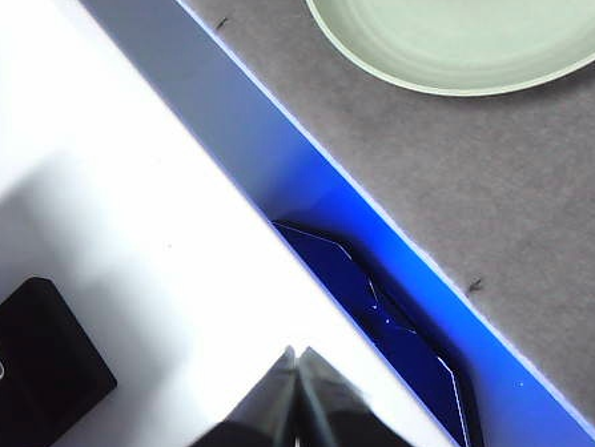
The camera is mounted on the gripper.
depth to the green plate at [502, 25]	13 in.
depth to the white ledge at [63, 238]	15 in.
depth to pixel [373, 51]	13 in.
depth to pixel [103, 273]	14 in.
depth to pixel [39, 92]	16 in.
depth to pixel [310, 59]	14 in.
